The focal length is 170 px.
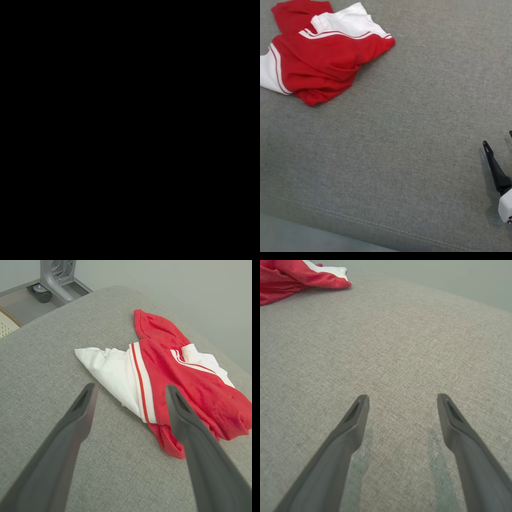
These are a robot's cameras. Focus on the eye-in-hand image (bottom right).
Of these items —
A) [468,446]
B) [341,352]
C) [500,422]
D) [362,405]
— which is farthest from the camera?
[341,352]

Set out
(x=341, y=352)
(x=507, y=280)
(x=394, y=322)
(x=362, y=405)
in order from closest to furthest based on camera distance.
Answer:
(x=362, y=405)
(x=341, y=352)
(x=394, y=322)
(x=507, y=280)

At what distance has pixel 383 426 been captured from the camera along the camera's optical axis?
0.403 ft

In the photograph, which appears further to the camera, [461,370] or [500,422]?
[461,370]

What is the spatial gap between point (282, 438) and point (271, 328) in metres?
0.15

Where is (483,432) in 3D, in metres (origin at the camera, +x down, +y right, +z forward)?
(0.033, 0.069, 0.116)

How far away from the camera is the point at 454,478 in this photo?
10.0 centimetres

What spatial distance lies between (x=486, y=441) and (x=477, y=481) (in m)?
0.06

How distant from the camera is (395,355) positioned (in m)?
0.17

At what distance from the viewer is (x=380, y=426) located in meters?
0.12

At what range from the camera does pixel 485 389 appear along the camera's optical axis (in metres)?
0.14

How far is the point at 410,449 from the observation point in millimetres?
112

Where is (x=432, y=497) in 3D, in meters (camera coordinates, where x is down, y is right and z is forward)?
(0.063, 0.026, 0.096)

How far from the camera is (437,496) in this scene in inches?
3.78

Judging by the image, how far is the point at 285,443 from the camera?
120mm

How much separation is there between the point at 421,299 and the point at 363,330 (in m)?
0.12

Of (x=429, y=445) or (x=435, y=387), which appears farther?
(x=435, y=387)

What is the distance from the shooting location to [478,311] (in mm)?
231

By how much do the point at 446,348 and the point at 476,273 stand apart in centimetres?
44.9

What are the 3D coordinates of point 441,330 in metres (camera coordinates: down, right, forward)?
(-0.065, 0.065, 0.197)

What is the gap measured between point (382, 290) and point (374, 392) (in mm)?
204

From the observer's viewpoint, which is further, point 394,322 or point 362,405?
point 394,322

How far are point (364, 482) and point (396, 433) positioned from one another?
0.04 meters
